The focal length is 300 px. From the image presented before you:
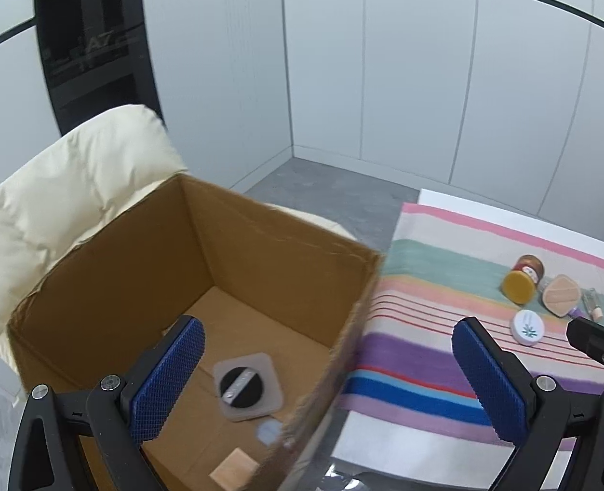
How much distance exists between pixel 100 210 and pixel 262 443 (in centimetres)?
46.0

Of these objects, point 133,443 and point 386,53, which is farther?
point 386,53

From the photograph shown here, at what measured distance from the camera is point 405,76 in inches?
41.33

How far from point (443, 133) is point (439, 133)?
0.067ft

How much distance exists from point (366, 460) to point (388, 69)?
1319 millimetres

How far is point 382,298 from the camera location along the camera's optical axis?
1.351 ft

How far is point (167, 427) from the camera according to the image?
1.032ft

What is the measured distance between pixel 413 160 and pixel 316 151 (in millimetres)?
547

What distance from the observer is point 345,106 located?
130.8 centimetres

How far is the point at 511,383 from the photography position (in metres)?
0.060

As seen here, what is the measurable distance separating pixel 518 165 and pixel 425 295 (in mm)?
1028

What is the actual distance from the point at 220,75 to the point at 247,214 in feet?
3.308

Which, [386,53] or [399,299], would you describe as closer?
[399,299]

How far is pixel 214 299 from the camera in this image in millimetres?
472

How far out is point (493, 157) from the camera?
103.9 centimetres

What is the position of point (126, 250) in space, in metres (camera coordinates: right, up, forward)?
(-0.214, -0.007, 0.314)

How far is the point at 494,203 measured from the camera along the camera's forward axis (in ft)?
3.818

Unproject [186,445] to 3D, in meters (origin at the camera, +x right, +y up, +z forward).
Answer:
(-0.155, -0.258, 0.298)

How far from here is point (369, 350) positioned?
0.354 metres

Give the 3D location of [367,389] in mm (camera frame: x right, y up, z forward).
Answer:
(74, -171, 315)

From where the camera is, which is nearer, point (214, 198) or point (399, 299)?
point (214, 198)

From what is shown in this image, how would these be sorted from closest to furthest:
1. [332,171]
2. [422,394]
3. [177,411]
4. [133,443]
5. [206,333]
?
1. [133,443]
2. [422,394]
3. [177,411]
4. [206,333]
5. [332,171]

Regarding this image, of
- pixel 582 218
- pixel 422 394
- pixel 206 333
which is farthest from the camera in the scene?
pixel 582 218
